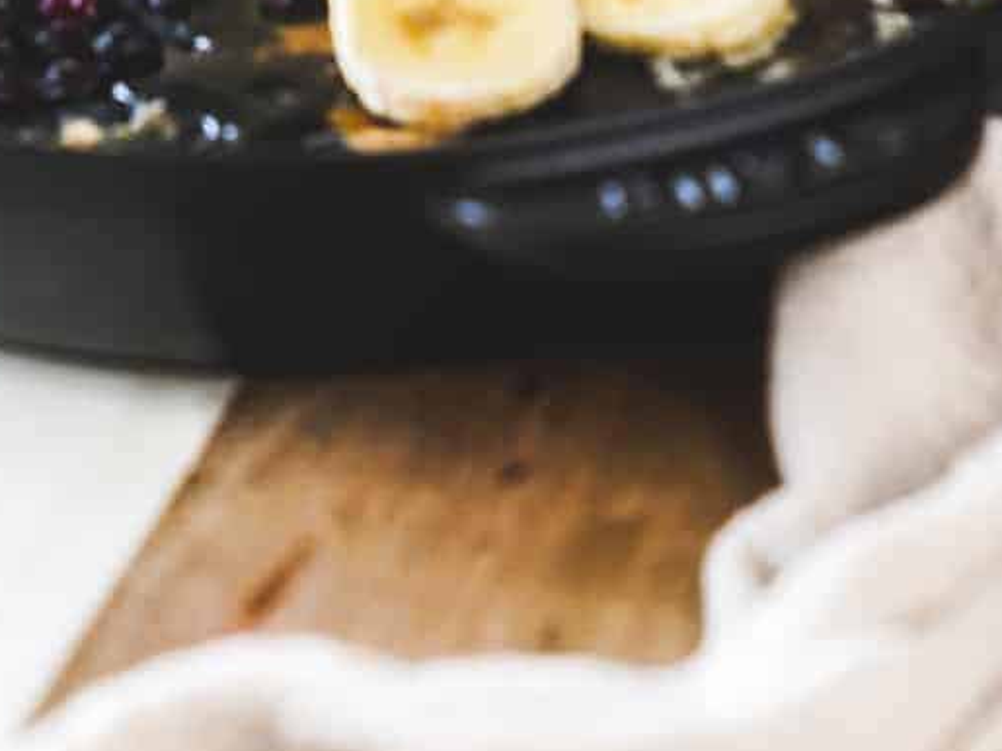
Input: How far does the camera sit from the banana slice seen at (451, 24) (centimeters)? No need to be exact.
Output: ~75 centimetres
Input: Length of the straight line joining pixel (535, 363) and the banana slice seen at (451, 24) (centimeters)? No need to be exact.
Output: ~5 centimetres
Input: Depth reading at pixel (535, 363) (centimeters)? No need to be exact.
Output: ~74 centimetres
Input: Estimate the real-world distance between pixel (178, 549) and pixel (585, 527). [centimeters] No need to be exact.
Output: ~5 centimetres
